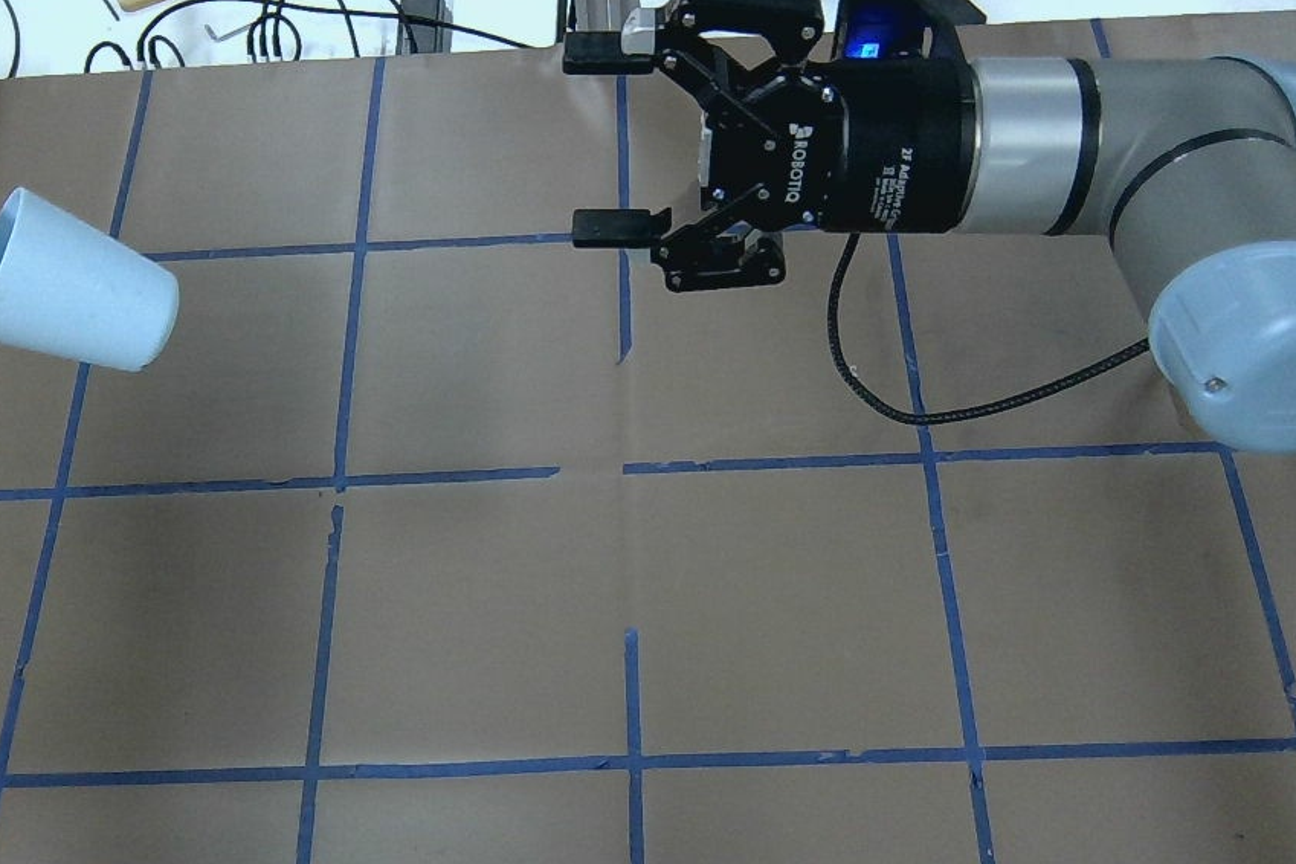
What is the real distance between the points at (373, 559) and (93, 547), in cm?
23.2
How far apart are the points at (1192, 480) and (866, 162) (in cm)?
56.3
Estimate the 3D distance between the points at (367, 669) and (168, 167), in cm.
55.8
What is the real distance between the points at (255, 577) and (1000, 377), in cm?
64.5
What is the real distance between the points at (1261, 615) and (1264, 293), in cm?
54.5
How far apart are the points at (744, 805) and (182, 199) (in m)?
0.767
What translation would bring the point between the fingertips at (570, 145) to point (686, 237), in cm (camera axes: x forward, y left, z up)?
2.4, -5.4, -3.6
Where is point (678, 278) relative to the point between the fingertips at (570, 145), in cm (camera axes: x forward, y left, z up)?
4.3, -5.2, -5.2
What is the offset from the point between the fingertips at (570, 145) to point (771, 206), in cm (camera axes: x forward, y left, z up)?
1.0, -9.3, -2.5
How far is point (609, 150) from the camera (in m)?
1.028
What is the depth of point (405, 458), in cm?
90.0
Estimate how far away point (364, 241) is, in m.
0.992
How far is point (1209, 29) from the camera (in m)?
1.042
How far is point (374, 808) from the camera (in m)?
0.779
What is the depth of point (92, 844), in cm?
77.9
